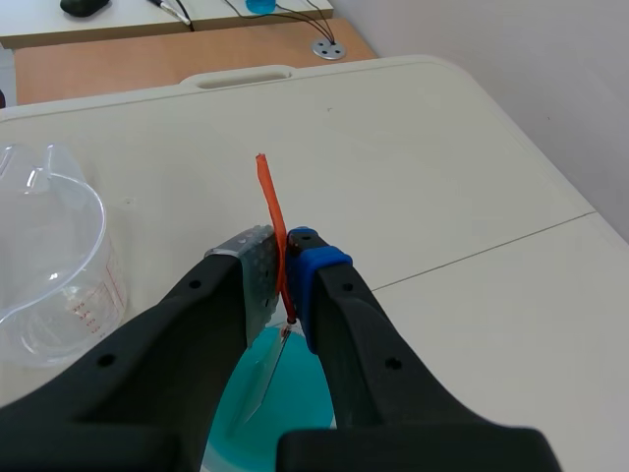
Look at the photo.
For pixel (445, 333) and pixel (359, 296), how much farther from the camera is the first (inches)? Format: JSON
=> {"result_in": 7.7}
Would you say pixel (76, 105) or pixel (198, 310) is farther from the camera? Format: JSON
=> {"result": "pixel (76, 105)"}
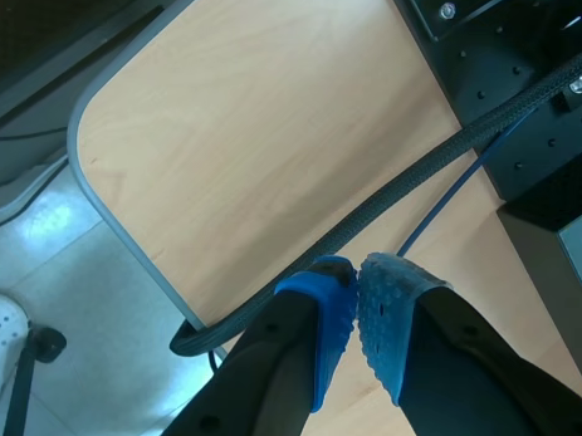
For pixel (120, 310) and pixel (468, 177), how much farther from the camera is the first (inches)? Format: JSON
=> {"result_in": 28.6}
